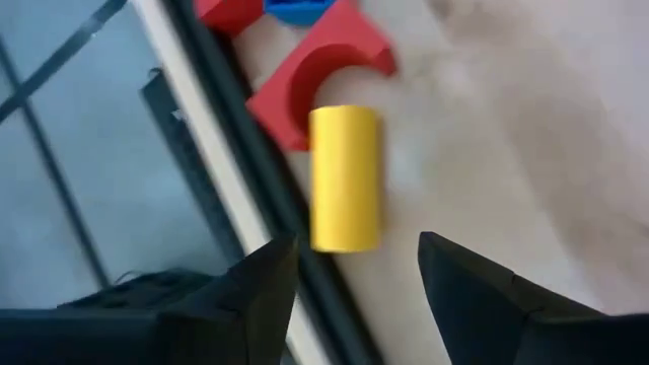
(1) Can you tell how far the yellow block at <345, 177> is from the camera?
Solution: 13.5 cm.
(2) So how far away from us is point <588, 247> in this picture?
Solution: 13.2 cm.
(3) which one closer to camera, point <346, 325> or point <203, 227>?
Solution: Point <346, 325>.
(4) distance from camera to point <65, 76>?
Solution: 138.6 cm.
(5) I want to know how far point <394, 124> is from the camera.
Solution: 15.4 cm.
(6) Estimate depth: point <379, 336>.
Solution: 16.1 cm.
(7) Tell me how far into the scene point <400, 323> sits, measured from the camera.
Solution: 15.8 cm.
